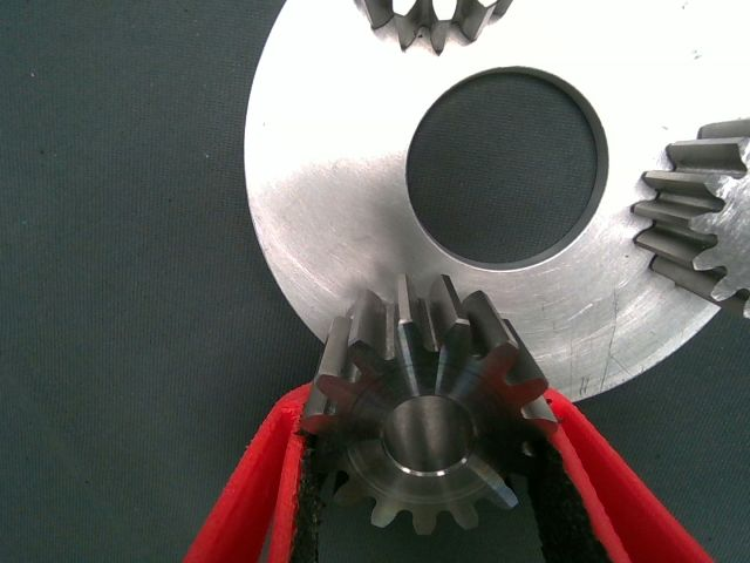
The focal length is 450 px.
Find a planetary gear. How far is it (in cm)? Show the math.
Location: (428, 409)
Edge pixels: (321, 358), (536, 459)
Size in the image = sqrt((536 - 321)^2 + (459 - 358)^2) = 238 px
True size: about 4.0 cm
Distance from the camera = focal length * true size / size in the image = 450 * 4.0 / 238 = 7.6 cm
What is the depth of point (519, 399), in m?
0.073
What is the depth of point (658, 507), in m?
0.063
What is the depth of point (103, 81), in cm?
12.2
